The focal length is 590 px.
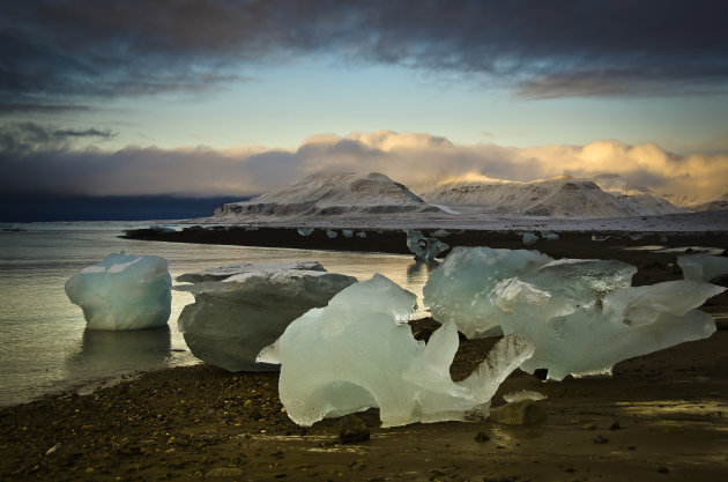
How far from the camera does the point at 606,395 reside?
4.48m

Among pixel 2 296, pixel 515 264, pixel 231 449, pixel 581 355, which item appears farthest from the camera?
pixel 2 296

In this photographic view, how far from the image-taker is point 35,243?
42.4 m

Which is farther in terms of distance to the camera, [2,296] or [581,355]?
[2,296]

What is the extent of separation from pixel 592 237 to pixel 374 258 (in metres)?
17.4

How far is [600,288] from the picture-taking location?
20.4 ft

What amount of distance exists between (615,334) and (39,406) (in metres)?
5.17

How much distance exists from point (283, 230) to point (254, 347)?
5376 cm

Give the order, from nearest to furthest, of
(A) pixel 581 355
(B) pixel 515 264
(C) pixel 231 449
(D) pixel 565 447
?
(D) pixel 565 447
(C) pixel 231 449
(A) pixel 581 355
(B) pixel 515 264

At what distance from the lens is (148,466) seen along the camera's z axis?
3.73m

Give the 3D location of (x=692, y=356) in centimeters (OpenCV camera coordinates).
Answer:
(308, 108, 557)

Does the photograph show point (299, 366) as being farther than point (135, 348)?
No

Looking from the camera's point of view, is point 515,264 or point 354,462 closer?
point 354,462

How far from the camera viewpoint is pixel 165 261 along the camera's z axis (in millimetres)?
9984

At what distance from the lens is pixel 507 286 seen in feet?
18.9

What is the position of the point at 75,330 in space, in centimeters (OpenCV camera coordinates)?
(-471, 145, 971)

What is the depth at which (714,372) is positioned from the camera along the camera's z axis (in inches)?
190

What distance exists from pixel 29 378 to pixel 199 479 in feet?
14.5

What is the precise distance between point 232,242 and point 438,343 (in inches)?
1659

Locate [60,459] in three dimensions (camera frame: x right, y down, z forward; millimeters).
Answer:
(-2081, 1498, 4078)

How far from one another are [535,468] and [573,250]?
23996mm

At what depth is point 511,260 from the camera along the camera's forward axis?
27.1 feet

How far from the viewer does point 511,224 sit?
79.2 meters
